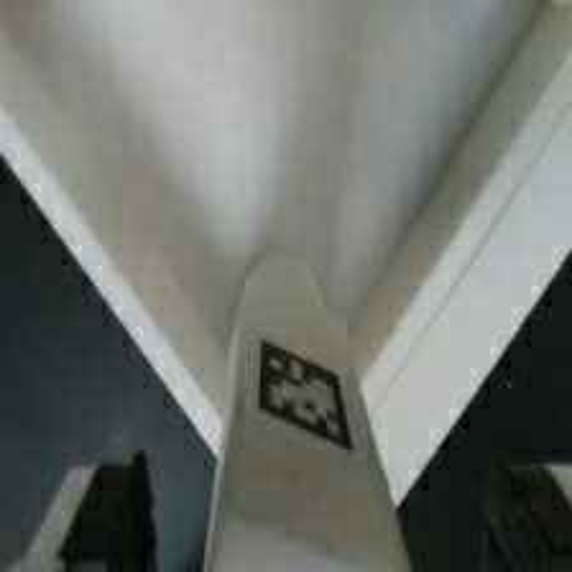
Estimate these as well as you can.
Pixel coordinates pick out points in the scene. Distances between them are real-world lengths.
Now find how far the point at (455,159) is from the point at (374,407). Round it. Spell it out.
Six centimetres
depth from camera for the point at (1,256)
Round it. Spell it out.
Fifteen centimetres
Need to know the nearer one: the point at (445,77) or the point at (552,527).
The point at (552,527)
Measure the point at (1,256) to the point at (21,348), straight line. Round it. Spell it out.
Two centimetres
Between the point at (552,527) and the point at (3,203), what's the distance? Round it. Spell it out.
Seventeen centimetres
